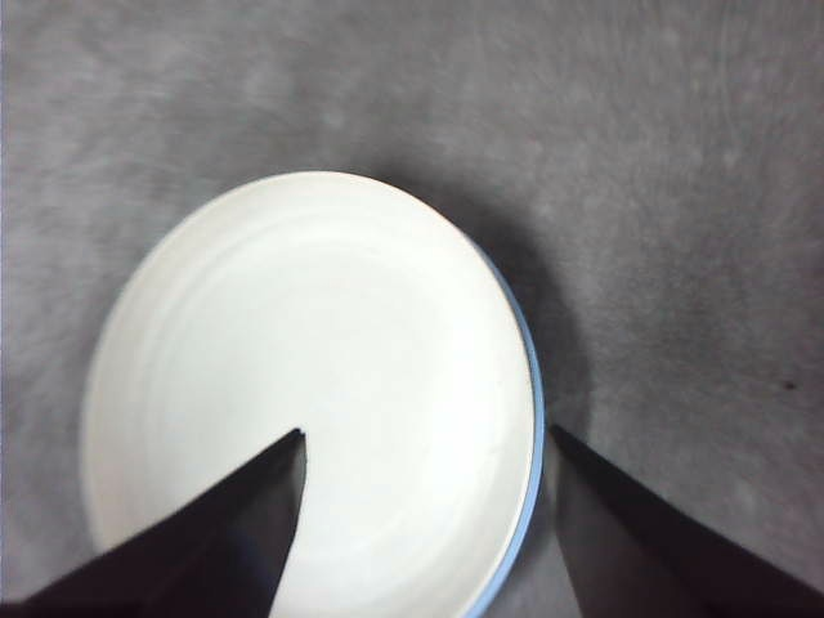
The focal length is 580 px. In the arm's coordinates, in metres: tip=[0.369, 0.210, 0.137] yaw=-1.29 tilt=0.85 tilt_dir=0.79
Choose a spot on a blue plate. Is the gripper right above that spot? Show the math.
Blue plate: at (531, 388)
Going straight down, the gripper lands at: (563, 477)
Offset right in the image ≈ 0.000 m
Offset up in the image ≈ 0.027 m
Image right, in the arm's axes = (cos(yaw), sin(yaw)) = (cos(-1.29), sin(-1.29)) = (0.277, -0.961)
Image up, in the arm's axes = (-sin(yaw), cos(yaw)) = (0.961, 0.277)
Move = offset right · image right + offset up · image up = 0.000 · (0.277, -0.961) + 0.027 · (0.961, 0.277) = (0.026, 0.007) m
Goal = tip + move = (0.369, 0.210) + (0.026, 0.007) = (0.395, 0.217) m
Distance to move = √(0.026² + 0.007²) = 0.027 m
Lined up (within 0.02 m)? 0.027 ≥ 0.02, so no
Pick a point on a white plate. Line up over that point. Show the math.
White plate: at (323, 374)
Going straight down, the gripper lands at: (563, 477)
Offset right in the image ≈ -0.099 m
Offset up in the image ≈ 0.045 m
Image right, in the arm's axes = (cos(yaw), sin(yaw)) = (cos(-1.29), sin(-1.29)) = (0.277, -0.961)
Image up, in the arm's axes = (-sin(yaw), cos(yaw)) = (0.961, 0.277)
Move = offset right · image right + offset up · image up = -0.099 · (0.277, -0.961) + 0.045 · (0.961, 0.277) = (0.016, 0.108) m
Goal = tip + move = (0.369, 0.210) + (0.016, 0.108) = (0.385, 0.318) m
Distance to move = √(0.016² + 0.108²) = 0.109 m
Lined up already (within 0.02 m)? 0.109 ≥ 0.02, so no
